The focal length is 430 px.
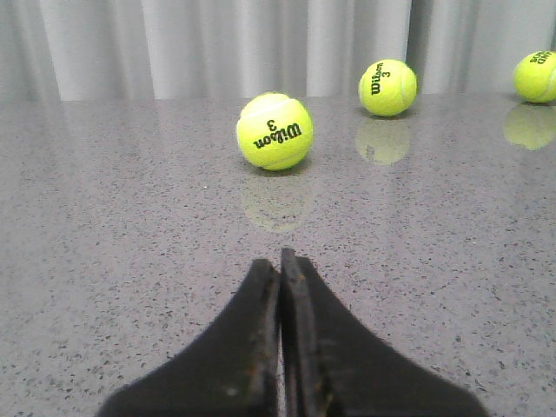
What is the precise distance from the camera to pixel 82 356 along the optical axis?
0.635 feet

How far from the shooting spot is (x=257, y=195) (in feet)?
1.10

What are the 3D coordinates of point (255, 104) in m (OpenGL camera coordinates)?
(-0.019, 0.071, -0.351)

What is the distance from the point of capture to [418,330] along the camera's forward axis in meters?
0.20

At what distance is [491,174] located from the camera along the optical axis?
364 mm

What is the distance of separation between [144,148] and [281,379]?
12.90 inches

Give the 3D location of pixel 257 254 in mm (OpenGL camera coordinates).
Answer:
(-13, -39, -262)

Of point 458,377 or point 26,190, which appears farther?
point 26,190

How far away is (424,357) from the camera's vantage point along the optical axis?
18.9 centimetres

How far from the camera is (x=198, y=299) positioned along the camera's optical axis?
0.23m

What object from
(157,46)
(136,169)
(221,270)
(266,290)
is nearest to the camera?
(266,290)

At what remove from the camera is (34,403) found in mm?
172

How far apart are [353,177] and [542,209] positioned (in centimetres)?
13.8

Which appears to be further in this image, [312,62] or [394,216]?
[312,62]

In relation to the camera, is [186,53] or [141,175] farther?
[186,53]

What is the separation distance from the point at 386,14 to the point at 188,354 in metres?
0.61

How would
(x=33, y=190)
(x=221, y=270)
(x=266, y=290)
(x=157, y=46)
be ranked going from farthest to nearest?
(x=157, y=46)
(x=33, y=190)
(x=221, y=270)
(x=266, y=290)

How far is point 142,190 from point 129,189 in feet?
0.04

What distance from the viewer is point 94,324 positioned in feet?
0.69

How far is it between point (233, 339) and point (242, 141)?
0.29 m

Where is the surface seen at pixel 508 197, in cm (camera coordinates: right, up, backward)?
(17.2, -0.5, -32.3)

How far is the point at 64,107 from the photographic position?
612 millimetres

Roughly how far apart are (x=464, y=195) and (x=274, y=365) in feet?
0.92
